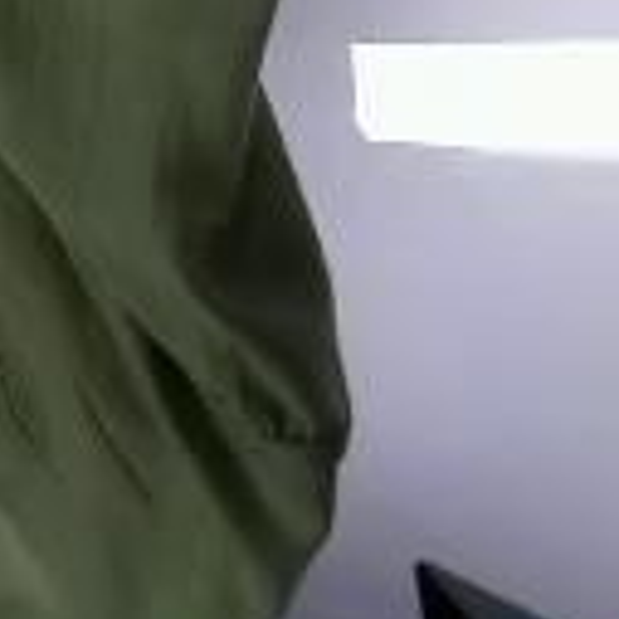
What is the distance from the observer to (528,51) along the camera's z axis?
0.20 metres

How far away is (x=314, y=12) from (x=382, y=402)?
0.256 feet

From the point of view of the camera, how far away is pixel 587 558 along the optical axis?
0.22m

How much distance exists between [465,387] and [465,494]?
2.4 centimetres

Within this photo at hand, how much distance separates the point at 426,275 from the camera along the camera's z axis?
222 mm

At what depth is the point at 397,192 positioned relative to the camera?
22.0cm

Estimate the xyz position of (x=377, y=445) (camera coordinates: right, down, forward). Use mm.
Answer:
(15, 29, 241)

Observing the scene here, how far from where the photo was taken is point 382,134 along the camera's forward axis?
0.719 feet

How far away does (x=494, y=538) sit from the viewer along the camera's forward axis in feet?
0.76

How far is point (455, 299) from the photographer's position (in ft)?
0.72

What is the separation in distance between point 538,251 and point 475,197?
0.01 meters

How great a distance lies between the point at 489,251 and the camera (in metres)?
0.21

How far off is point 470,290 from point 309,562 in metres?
0.08

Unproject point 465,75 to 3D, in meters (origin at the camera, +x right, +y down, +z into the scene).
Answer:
(0.027, -0.041, 0.208)

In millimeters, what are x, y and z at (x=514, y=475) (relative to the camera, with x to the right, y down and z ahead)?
(40, 33, 226)

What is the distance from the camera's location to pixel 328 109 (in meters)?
0.22

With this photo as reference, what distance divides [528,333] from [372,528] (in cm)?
6.0

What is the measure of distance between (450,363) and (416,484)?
3.0 cm
